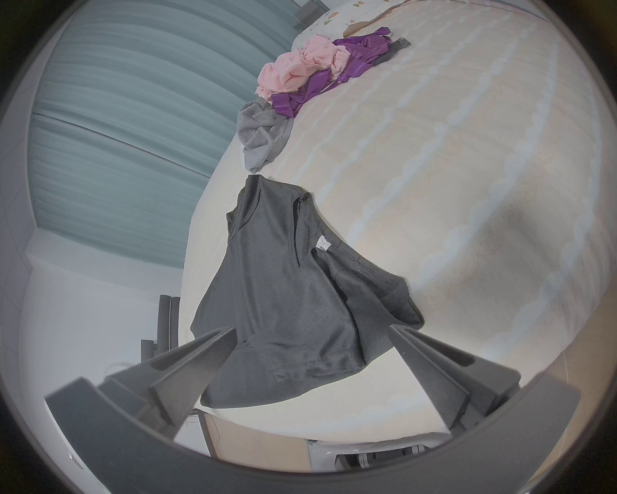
Range to the spot at 267,288? No need to be exact. ~241 mm
how far between the spot at 316,158 and the spot at 328,220
No need to be exact. ~116 mm
Say how far the spot at 171,265 is from the spot at 267,288. No need to be exact. ~2850 mm
From the spot at 157,201, how far is the spot at 443,232? No need to be exact. ~2190 mm
